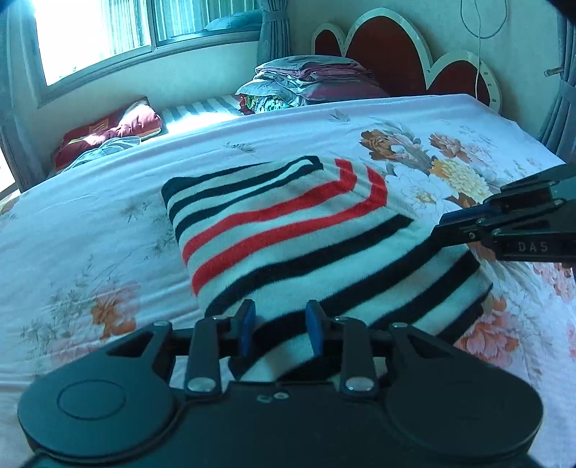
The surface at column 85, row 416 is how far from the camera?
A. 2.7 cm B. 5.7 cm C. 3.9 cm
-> C
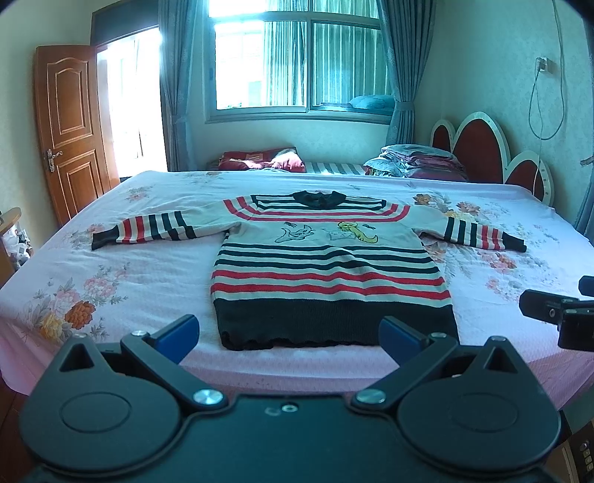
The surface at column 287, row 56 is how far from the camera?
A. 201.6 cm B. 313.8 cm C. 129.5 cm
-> A
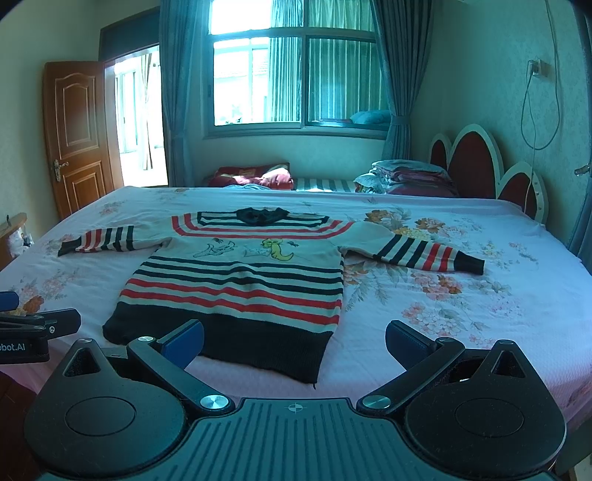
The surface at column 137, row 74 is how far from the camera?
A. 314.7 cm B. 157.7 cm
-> A
